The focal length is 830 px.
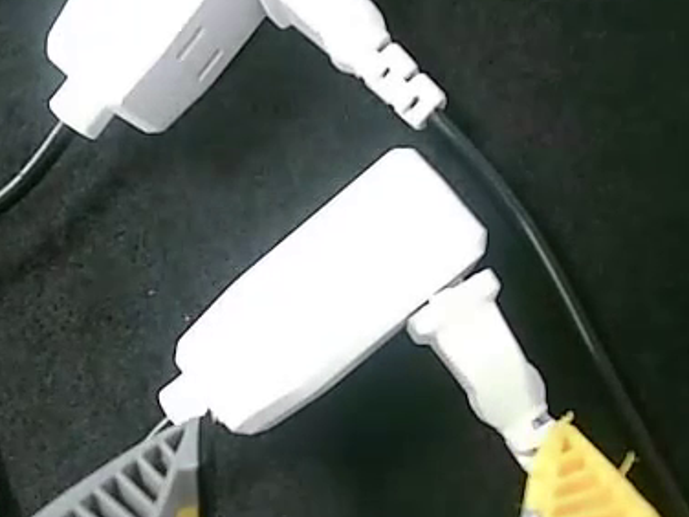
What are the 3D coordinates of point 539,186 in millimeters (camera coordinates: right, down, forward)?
(33, -12, 149)

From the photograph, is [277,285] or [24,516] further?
[24,516]

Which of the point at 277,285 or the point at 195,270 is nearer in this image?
the point at 277,285

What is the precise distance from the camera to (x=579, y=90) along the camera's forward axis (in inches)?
5.93

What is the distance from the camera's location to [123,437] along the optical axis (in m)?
0.153

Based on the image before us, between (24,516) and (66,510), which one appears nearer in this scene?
(66,510)

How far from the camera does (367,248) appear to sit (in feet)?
0.408

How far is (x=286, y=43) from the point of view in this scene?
0.159 metres

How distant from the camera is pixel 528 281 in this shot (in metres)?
0.147

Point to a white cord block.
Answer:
(325, 296)

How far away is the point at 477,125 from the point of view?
0.500ft

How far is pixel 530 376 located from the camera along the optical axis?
5.18 inches

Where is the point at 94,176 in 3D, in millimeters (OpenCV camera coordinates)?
(-49, -16, 162)

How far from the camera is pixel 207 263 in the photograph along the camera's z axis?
0.156 m

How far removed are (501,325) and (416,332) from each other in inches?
0.50

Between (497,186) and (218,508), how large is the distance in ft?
0.249

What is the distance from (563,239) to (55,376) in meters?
0.097

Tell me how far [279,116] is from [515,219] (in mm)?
47
